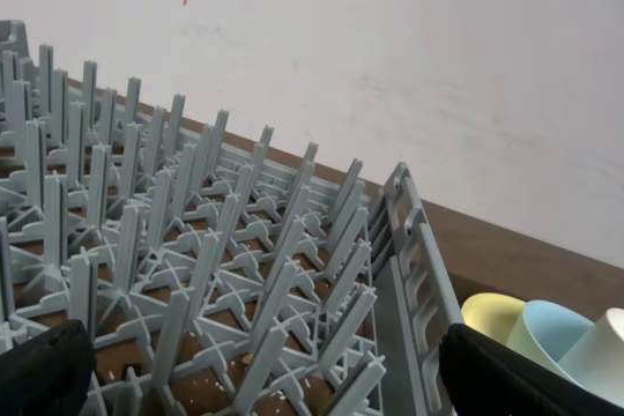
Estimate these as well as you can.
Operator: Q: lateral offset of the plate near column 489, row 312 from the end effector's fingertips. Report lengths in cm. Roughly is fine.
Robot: 23 cm to the right
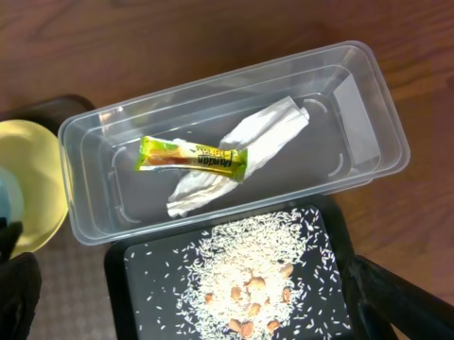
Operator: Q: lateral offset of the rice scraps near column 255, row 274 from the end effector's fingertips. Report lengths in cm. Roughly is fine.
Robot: 8 cm to the right
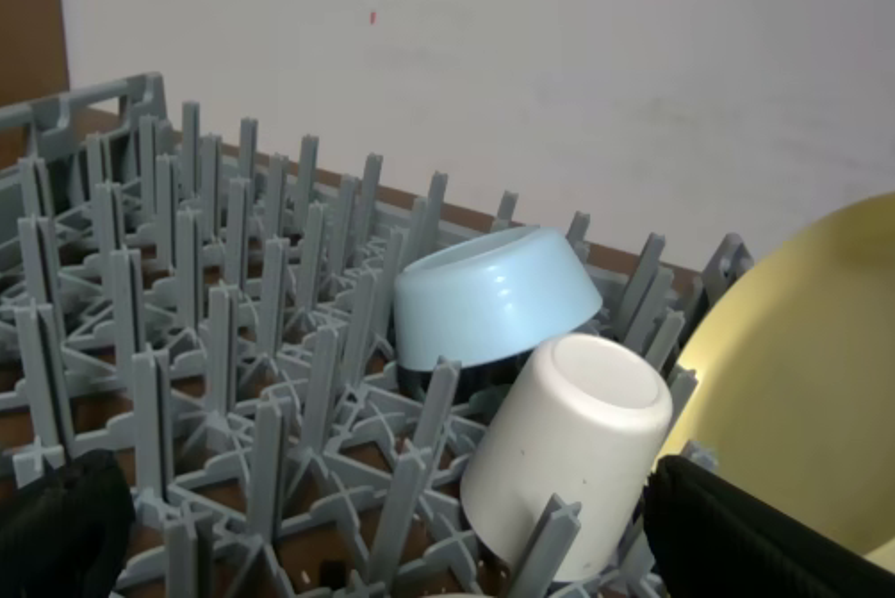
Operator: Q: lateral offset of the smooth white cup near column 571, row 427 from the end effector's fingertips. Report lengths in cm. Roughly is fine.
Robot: 7 cm to the right
